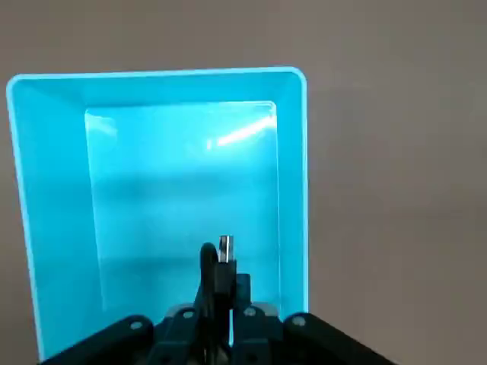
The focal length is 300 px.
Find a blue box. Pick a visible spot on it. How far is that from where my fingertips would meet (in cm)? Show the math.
Where the fingertips would meet: at (228, 287), depth ≈ 15.6 cm
Blue box: at (141, 165), depth ≈ 33.5 cm
Forward = object depth − fingertip depth = 33.5 − 15.6 = 17.9 cm
Right of the fingertips ≈ -10.9 cm
Down from the fingertips ≈ -7.6 cm
Total distance = √(forward² + right² + down²) = √(17.9² + (-10.9)² + (-7.6)²) = 22.3 cm
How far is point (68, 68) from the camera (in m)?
0.318
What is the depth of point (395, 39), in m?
0.325
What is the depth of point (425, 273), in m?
0.359
